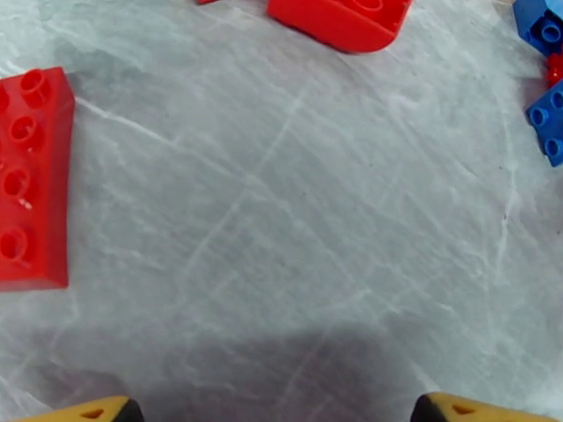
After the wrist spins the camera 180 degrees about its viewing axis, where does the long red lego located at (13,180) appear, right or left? right
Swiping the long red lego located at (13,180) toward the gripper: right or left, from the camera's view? right
